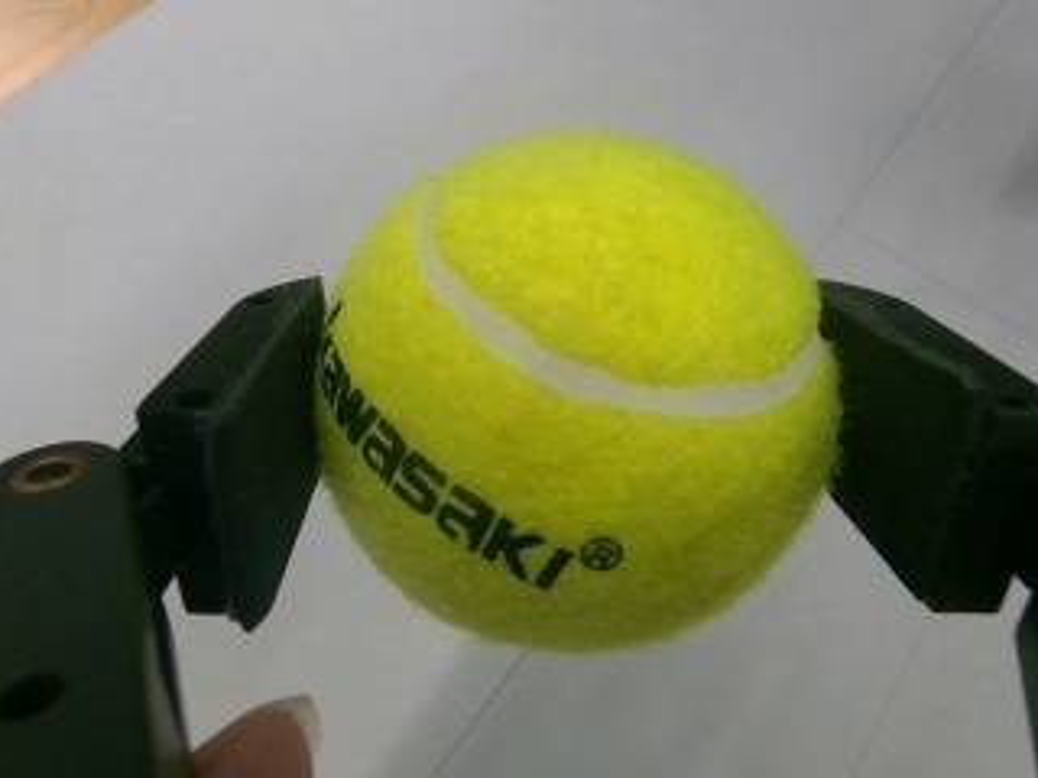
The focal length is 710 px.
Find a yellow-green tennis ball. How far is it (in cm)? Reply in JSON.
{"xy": [579, 374], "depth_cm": 7.9}
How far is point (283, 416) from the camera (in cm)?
9.2
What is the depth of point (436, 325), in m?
0.082
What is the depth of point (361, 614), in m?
0.207
